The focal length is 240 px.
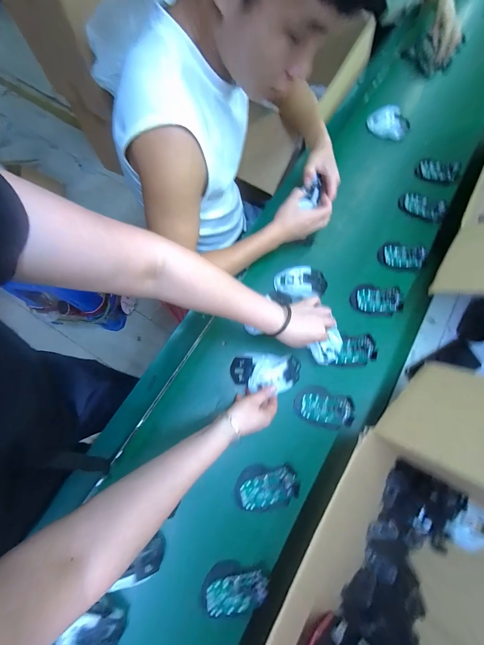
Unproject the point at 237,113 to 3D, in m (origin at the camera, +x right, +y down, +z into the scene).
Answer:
(-0.008, -0.391, 0.456)

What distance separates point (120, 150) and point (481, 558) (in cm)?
87.2

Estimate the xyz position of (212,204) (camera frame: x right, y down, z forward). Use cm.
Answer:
(-6.4, -25.8, 53.2)

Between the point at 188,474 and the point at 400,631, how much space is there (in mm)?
400

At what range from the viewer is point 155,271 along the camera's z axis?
0.917ft

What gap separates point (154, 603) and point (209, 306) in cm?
49.2

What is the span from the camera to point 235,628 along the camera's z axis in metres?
0.39

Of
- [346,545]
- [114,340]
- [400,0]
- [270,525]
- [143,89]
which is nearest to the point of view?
[143,89]

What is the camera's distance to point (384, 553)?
0.39m

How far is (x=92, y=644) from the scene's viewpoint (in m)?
0.36

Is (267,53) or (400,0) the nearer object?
(267,53)

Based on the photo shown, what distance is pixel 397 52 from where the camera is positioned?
2.506ft

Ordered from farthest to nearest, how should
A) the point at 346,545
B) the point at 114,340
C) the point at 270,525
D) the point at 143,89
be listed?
the point at 114,340 → the point at 270,525 → the point at 346,545 → the point at 143,89

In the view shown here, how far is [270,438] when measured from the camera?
47.5cm

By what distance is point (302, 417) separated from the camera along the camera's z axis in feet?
1.57

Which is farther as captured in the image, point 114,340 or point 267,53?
point 114,340

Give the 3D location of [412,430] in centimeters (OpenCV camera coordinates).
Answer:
(24.5, 15.5, 35.0)

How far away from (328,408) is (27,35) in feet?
5.55

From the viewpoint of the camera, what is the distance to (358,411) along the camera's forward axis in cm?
49.5

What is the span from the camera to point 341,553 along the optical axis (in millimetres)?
387

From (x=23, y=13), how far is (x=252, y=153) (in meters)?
1.06

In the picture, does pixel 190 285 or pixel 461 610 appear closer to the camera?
pixel 190 285

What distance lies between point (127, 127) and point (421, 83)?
1051 millimetres
